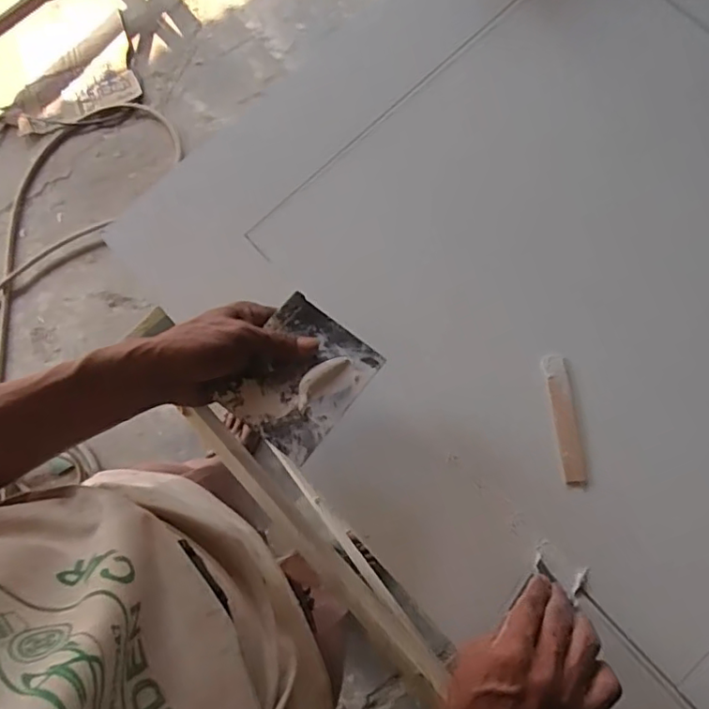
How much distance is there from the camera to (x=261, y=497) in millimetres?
626

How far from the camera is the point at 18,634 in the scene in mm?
305

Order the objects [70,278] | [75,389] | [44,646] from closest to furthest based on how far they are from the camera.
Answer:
[44,646] → [75,389] → [70,278]

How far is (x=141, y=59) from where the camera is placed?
1632 millimetres

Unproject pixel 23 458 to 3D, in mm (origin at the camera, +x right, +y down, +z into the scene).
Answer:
(-242, 76, 432)

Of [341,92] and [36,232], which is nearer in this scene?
[341,92]

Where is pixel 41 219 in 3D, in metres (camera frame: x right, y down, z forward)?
(-0.819, -0.352, 1.545)

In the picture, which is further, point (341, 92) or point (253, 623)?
point (341, 92)

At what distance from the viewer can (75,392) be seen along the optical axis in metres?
0.434

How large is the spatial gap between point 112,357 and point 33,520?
12.4cm

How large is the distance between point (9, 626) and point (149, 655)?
81 millimetres

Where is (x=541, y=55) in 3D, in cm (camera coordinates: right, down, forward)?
(18.9, -30.1, 59.6)

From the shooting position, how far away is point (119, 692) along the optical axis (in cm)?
31.0

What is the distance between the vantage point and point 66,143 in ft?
5.158

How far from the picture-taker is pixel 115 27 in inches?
65.31

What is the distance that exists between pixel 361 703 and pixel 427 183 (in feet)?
3.585

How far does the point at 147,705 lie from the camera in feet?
1.081

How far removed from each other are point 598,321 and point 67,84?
1.565m

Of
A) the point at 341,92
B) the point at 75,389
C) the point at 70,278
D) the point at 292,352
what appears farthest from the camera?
the point at 70,278

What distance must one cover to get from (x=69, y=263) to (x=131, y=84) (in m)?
0.528

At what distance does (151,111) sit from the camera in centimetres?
161.2

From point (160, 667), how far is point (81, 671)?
3.28 inches
